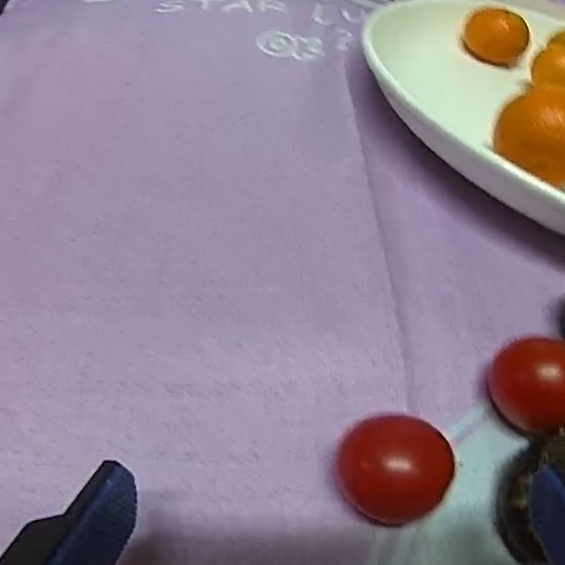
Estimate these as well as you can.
Versus the purple cloth at [141, 219], is the shiny red tomato at [392, 463] further right or further left in the image?
Right
Judging by depth from the camera, is the shiny red tomato at [392, 463] farther or closer than the white oval plate at [451, 95]?
Closer
To get the purple cloth at [141, 219] over to the white oval plate at [451, 95], would it have to go right or left in the image?
Right
When the purple cloth at [141, 219] is the comparison point, does the shiny red tomato at [392, 463] sit farther from the camera or closer to it?
Closer
To be placed on the shiny red tomato at [392, 463], does the purple cloth at [141, 219] have to go down or up in the frame?
Down
Does the shiny red tomato at [392, 463] have a width below 1.4 cm? Return a boolean.
False
In this photo, which way must the white oval plate at [451, 95] travel vertically to reach the purple cloth at [141, 219]: up or down?
Down
